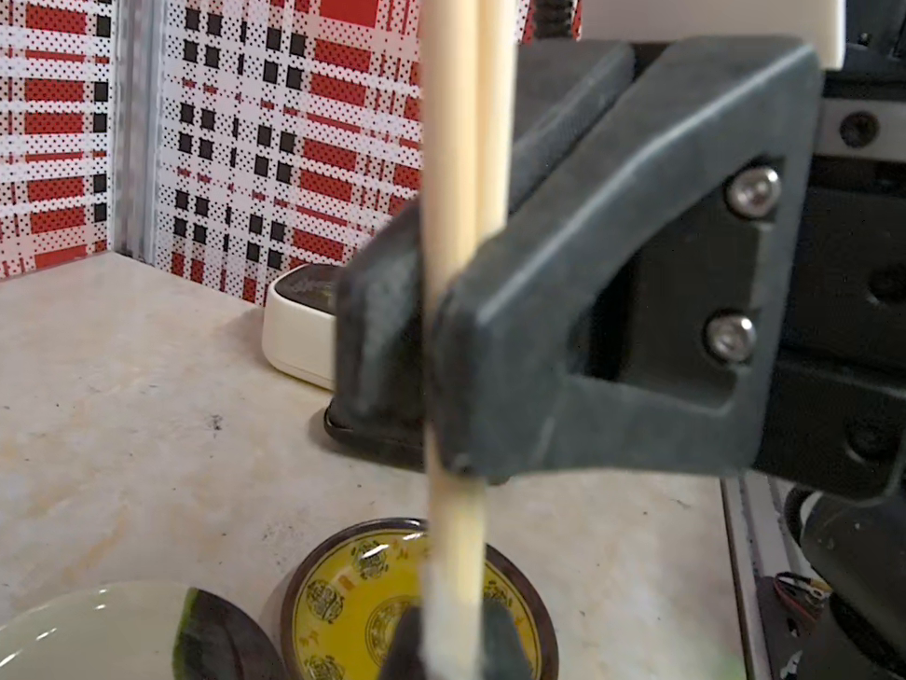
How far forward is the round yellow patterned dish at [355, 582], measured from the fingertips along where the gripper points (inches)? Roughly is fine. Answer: About 8 inches.
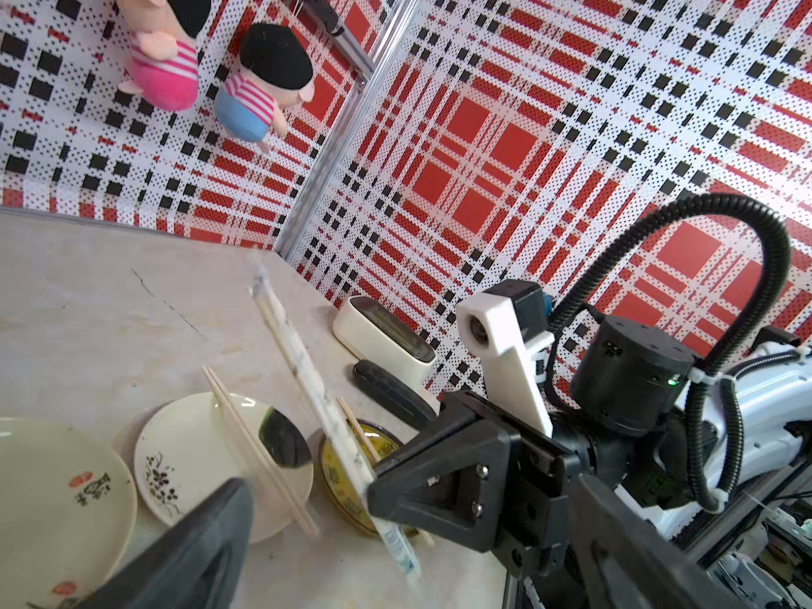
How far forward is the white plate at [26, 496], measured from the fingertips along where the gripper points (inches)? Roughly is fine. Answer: About 3 inches.
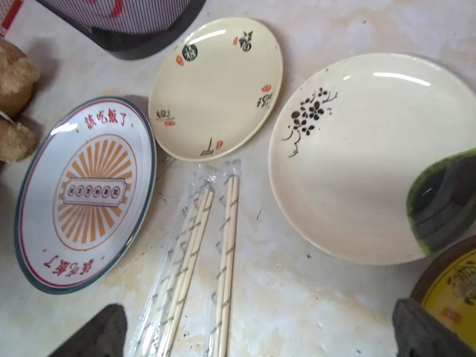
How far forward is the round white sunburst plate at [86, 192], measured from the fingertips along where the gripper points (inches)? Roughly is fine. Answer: About 8 inches.
